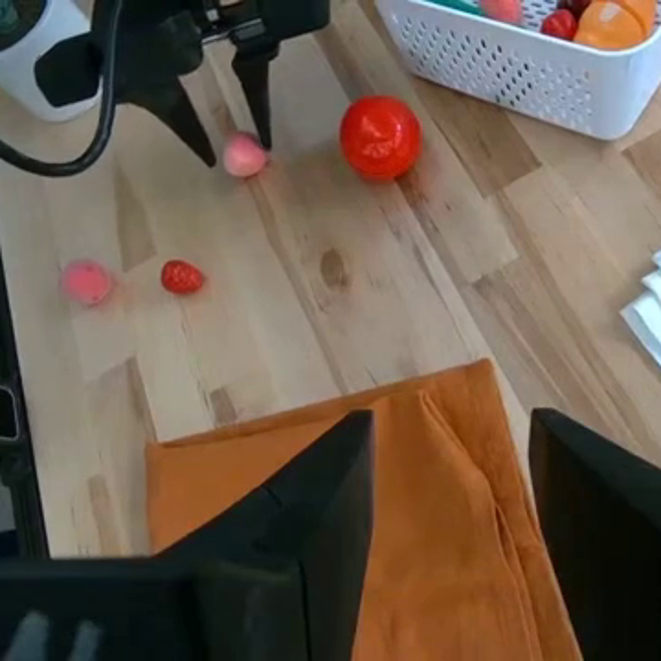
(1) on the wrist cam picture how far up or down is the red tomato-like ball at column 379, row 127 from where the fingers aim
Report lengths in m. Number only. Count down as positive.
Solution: -0.044
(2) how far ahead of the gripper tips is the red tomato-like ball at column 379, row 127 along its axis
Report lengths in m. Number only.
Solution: 0.309
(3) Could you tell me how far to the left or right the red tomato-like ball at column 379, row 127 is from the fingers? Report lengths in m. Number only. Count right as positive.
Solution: -0.028
